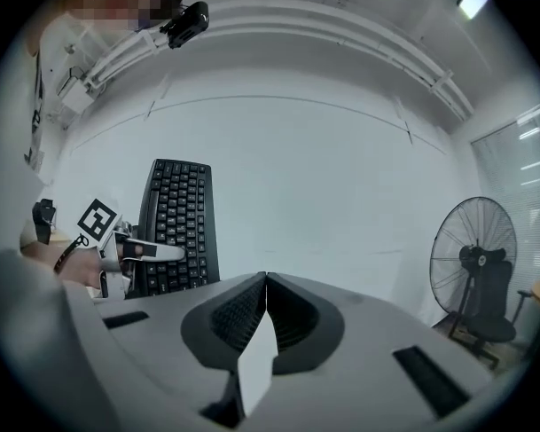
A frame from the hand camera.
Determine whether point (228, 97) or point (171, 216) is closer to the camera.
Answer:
Point (171, 216) is the nearer one.
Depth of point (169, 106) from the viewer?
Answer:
Looks like 0.755 m.
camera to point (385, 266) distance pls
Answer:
The camera is 0.735 m from point (385, 266).
